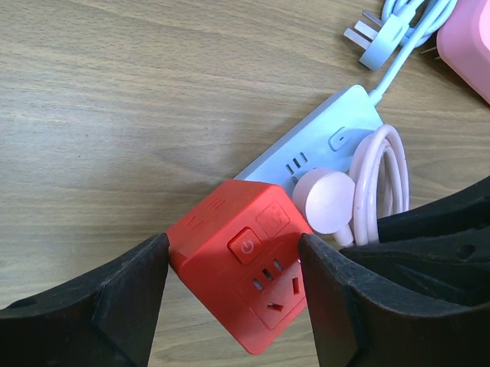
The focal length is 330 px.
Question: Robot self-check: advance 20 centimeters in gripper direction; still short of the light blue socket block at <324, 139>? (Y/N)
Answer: N.

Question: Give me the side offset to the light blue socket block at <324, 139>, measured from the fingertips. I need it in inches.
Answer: right 2

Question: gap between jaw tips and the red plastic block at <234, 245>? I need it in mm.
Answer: 14

